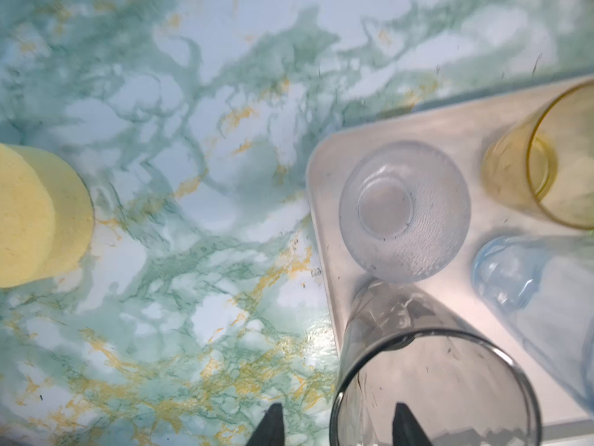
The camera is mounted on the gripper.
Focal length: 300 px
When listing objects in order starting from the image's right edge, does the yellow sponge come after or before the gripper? after
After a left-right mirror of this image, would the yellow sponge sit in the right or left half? right
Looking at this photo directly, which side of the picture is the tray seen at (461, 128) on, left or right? right
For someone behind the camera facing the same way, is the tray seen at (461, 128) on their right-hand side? yes
